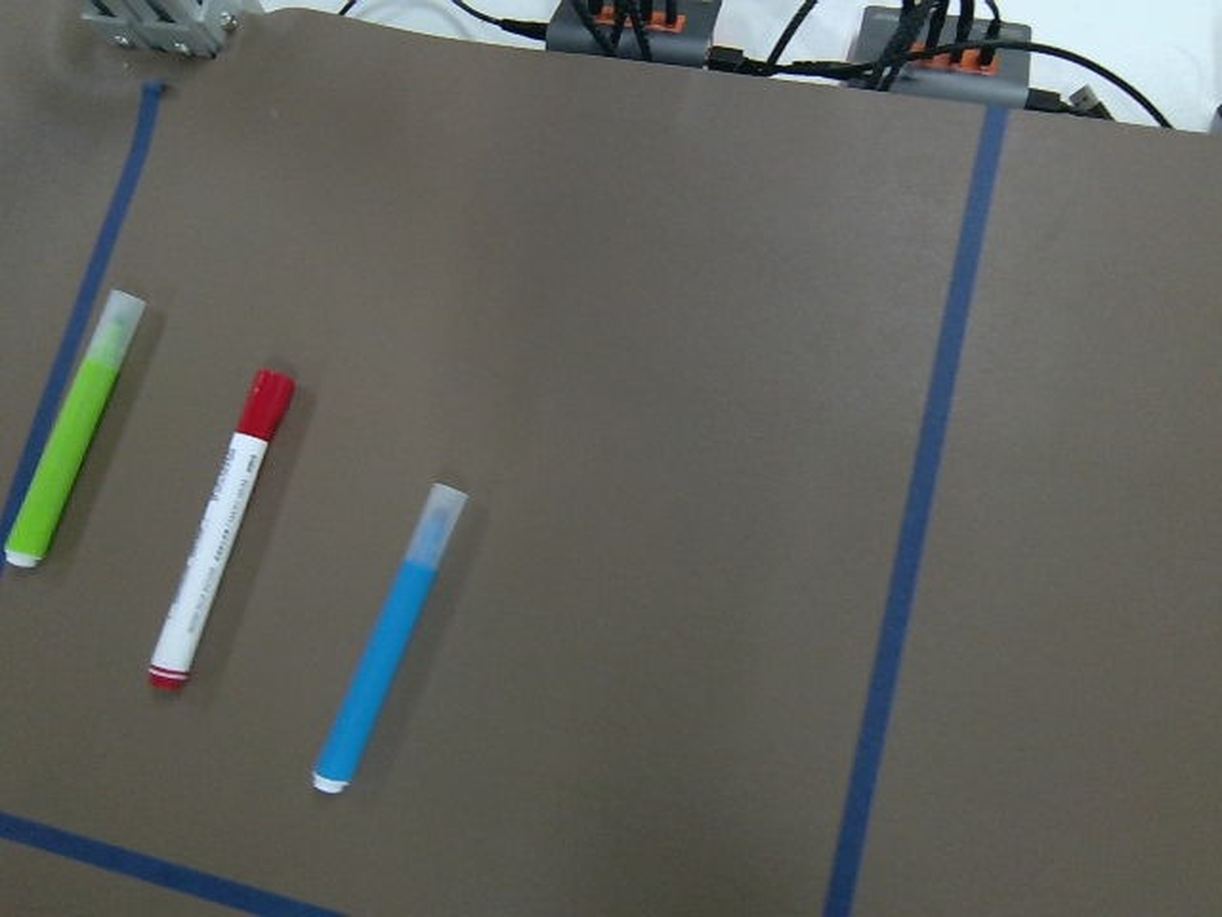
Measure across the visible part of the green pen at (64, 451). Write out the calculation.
Physical span ≈ 13.4 cm
Edge pixels: (18, 566), (129, 294)
Span in pixels = sqrt((129 - 18)^2 + (566 - 294)^2) = 294 px
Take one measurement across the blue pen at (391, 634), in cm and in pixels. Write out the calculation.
Physical span ≈ 13.2 cm
Edge pixels: (326, 791), (452, 489)
Span in pixels = sqrt((452 - 326)^2 + (791 - 489)^2) = 327 px
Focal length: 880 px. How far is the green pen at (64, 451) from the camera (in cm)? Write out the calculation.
Depth = focal length * physical span / span in pixels = 880 * 13.4 / 294 = 40.1 cm
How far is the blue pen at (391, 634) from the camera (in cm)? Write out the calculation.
Depth = focal length * physical span / span in pixels = 880 * 13.2 / 327 = 35.5 cm
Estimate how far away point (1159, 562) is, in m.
0.349
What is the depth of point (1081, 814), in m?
0.335
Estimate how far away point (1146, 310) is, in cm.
37.0
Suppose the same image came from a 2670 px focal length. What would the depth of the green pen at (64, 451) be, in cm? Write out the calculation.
Depth = focal length * physical span / span in pixels = 2670 * 13.4 / 294 = 121.7 cm
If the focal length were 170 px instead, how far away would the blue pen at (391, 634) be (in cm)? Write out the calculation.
Depth = focal length * physical span / span in pixels = 170 * 13.2 / 327 = 6.9 cm
